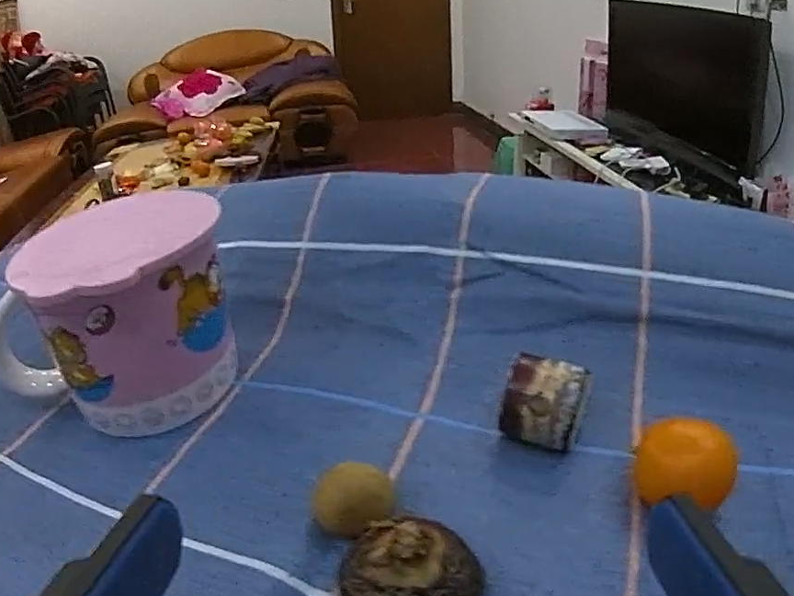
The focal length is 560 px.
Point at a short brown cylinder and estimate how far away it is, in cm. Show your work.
Position in the image: (544, 401)
Edge pixels: (532, 447), (555, 359)
Size in pixels = sqrt((555 - 532)^2 + (447 - 359)^2) = 91 px
Physical size: about 3.5 cm
Depth = focal length * physical size / size in pixels = 560 * 3.5 / 91 = 21.5 cm
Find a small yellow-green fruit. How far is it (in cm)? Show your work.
Position in the image: (353, 498)
Edge pixels: (312, 520), (388, 476)
Size in pixels = sqrt((388 - 312)^2 + (520 - 476)^2) = 88 px
Physical size: about 2.9 cm
Depth = focal length * physical size / size in pixels = 560 * 2.9 / 88 = 18.5 cm
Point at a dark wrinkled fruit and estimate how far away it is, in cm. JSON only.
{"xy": [411, 573], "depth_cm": 14.8}
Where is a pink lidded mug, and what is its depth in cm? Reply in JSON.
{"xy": [130, 318], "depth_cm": 19.9}
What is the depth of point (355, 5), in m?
3.630
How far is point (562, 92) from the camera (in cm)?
256.0
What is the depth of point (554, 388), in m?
0.203
